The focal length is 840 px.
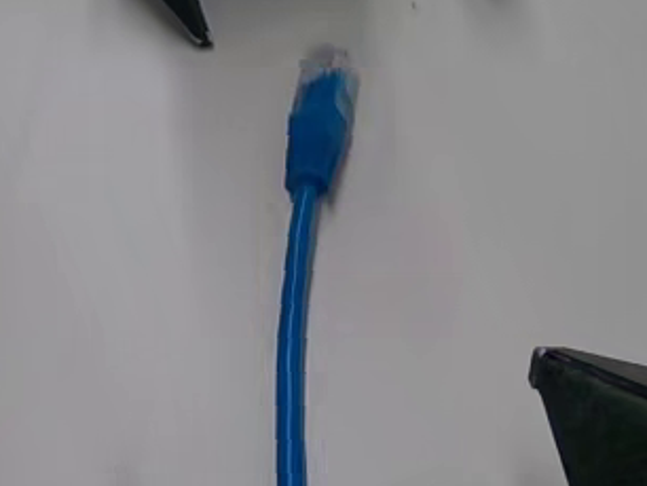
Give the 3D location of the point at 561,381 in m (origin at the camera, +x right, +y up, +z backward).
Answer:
(0.027, -0.016, -0.103)

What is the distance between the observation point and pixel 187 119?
203 millimetres

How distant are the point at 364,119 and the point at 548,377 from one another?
0.362ft

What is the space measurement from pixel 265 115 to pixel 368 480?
93 mm

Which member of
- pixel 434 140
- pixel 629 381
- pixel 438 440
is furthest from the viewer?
pixel 434 140

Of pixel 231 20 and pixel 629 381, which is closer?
pixel 629 381

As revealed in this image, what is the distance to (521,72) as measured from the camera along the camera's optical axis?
216mm

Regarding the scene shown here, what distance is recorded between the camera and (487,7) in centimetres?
22.9

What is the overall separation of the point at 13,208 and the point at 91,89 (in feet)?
0.128

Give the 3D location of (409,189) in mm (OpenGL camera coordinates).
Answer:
(18, 12, -193)

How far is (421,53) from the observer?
8.59 inches

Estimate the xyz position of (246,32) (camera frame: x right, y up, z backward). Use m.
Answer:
(-0.020, 0.054, -0.220)

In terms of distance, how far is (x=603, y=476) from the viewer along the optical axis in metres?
0.092

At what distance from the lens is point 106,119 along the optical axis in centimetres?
20.3

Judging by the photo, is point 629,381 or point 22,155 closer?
point 629,381

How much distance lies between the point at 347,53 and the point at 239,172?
0.046 m

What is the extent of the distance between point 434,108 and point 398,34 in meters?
0.026

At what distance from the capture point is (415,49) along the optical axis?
219 millimetres

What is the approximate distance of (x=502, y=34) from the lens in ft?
0.733

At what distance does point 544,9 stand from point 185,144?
0.100m

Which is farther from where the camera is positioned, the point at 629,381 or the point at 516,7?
the point at 516,7

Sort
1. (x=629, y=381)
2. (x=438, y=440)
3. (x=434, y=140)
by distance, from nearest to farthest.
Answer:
(x=629, y=381) < (x=438, y=440) < (x=434, y=140)

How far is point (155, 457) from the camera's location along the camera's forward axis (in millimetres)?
155
